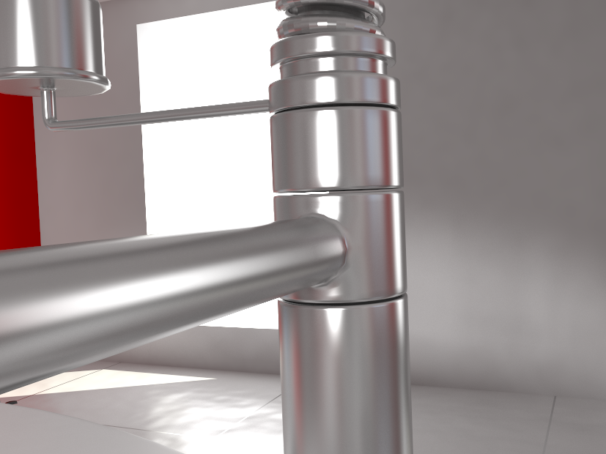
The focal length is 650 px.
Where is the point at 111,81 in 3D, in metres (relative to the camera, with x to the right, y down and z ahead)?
(-1.37, -1.04, 4.69)

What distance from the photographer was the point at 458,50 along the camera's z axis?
12.0ft

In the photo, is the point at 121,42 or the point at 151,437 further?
the point at 121,42

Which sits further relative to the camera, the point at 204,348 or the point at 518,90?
the point at 204,348

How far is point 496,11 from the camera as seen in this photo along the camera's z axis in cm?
355

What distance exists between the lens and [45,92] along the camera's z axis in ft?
0.82

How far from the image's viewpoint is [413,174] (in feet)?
12.5

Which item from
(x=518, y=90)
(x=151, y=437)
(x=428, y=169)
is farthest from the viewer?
(x=428, y=169)

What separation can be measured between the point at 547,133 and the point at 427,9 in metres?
0.99

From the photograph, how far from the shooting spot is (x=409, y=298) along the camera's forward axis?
3854mm

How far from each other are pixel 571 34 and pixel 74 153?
348 centimetres

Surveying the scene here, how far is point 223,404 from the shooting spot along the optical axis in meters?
3.69

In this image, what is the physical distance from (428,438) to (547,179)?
5.00ft

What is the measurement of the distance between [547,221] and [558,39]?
98cm

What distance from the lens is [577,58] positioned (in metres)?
3.39

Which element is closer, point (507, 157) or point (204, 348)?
point (507, 157)

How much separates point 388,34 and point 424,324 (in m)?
1.73

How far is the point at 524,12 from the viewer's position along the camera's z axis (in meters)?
3.49

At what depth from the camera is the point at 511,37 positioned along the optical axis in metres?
3.53

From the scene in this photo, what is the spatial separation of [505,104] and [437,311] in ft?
4.09

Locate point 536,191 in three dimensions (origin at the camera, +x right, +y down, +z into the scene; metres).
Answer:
(1.28, -0.20, 3.52)

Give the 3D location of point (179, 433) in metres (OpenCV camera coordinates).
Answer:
(-0.61, 1.03, 3.26)

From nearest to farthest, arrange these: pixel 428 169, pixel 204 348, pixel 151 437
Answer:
pixel 151 437 < pixel 428 169 < pixel 204 348
